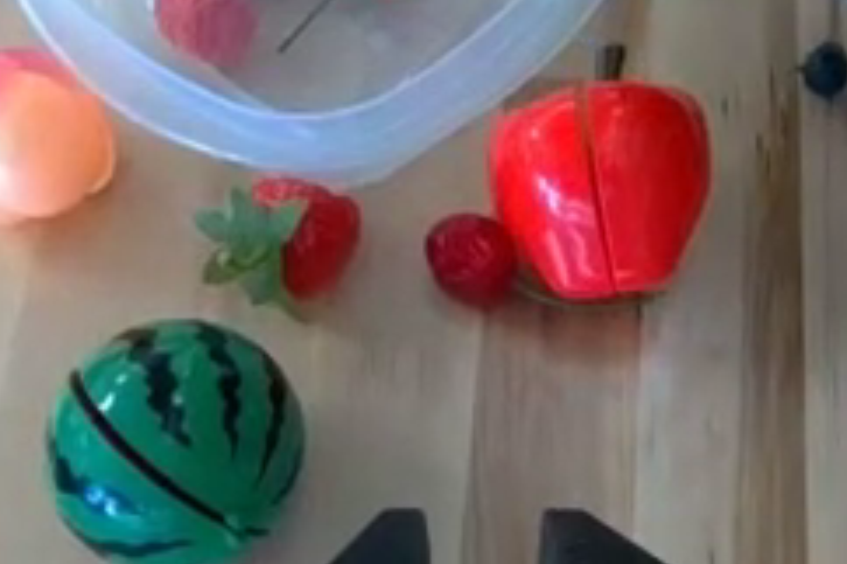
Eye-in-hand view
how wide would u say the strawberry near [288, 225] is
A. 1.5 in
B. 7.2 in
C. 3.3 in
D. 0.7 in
A
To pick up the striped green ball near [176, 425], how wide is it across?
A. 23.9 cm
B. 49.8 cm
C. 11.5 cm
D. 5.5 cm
D
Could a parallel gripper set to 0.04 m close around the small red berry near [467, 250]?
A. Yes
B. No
A
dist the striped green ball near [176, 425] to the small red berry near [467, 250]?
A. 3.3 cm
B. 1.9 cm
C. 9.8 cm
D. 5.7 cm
C
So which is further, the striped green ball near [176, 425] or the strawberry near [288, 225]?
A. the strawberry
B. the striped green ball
A
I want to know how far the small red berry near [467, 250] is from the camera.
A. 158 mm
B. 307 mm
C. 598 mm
B
